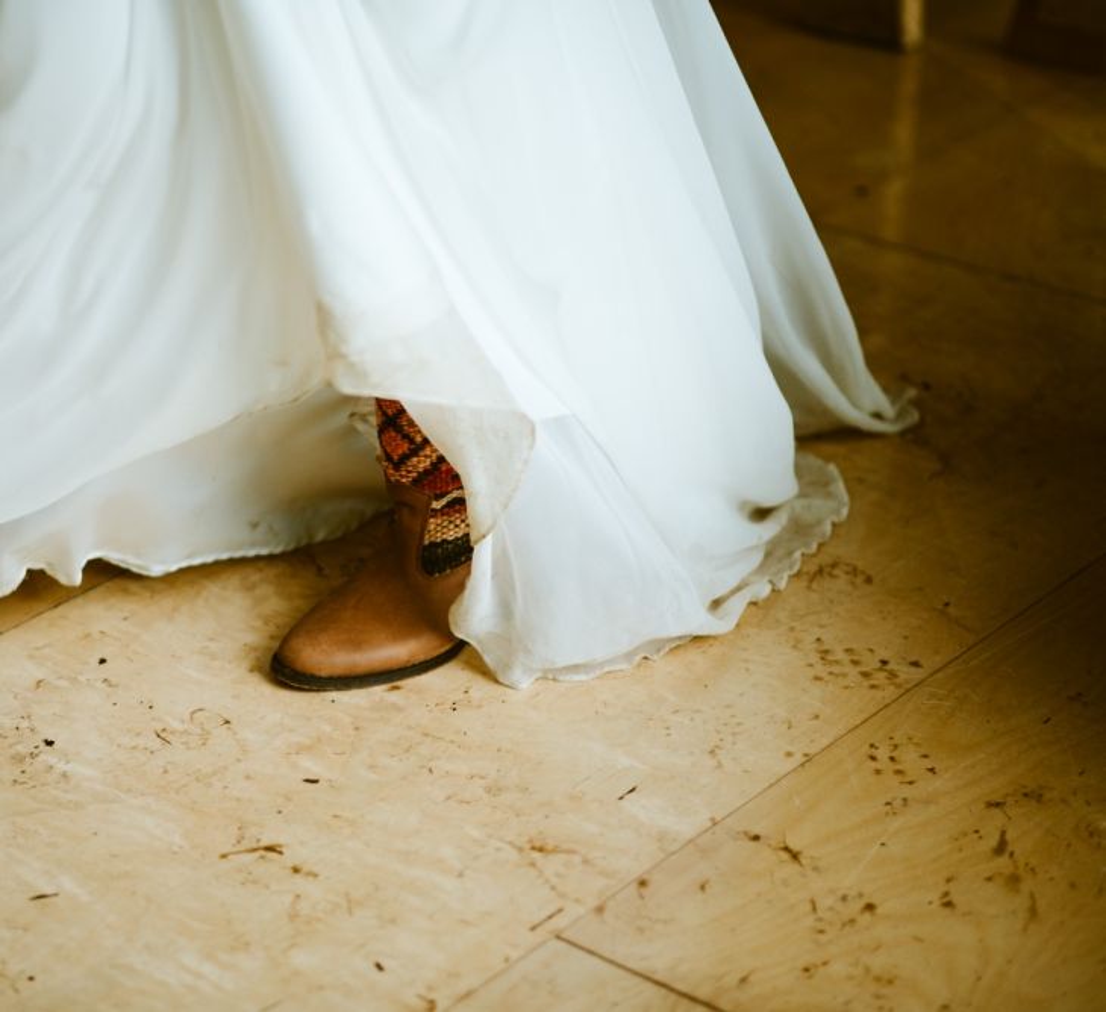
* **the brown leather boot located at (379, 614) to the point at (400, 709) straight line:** 0.1 m
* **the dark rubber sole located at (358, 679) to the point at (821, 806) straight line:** 0.4 m
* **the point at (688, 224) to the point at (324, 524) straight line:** 0.4 m
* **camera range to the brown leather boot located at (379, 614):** 1.9 m
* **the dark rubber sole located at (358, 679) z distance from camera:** 1.9 m
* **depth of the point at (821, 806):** 1.7 m
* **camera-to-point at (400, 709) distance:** 1.8 m
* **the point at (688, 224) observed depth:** 1.9 m
